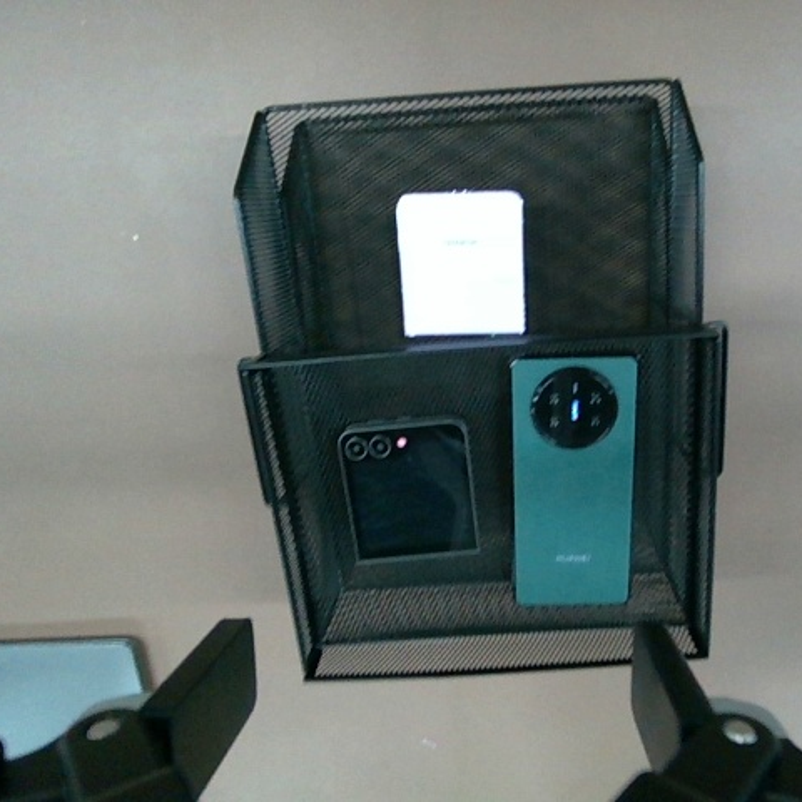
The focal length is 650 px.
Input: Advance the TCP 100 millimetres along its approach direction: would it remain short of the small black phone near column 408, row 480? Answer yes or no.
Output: Yes
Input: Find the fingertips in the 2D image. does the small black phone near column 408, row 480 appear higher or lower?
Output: Higher
